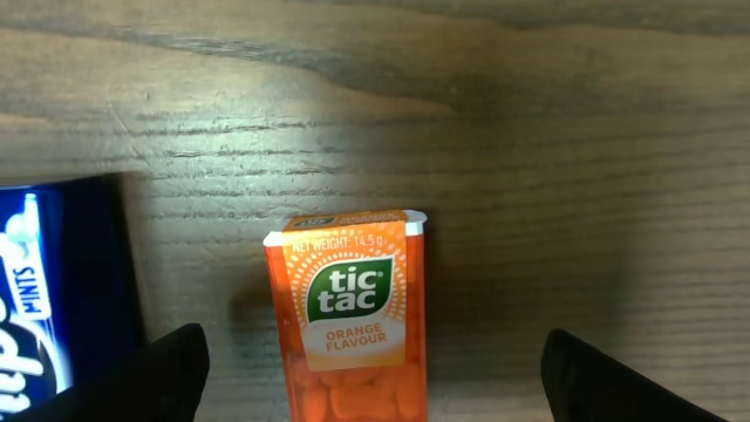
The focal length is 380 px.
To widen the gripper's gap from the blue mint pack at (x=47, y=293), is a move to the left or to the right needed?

right

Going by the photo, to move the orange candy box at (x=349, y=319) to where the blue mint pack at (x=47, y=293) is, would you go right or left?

left

